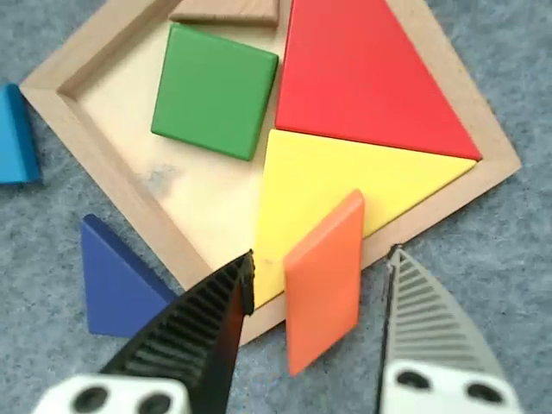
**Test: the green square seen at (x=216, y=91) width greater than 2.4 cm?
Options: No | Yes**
Yes

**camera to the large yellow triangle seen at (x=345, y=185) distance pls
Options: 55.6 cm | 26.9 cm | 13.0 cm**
13.0 cm

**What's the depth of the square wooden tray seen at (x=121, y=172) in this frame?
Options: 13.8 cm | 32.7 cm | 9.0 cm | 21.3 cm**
13.8 cm

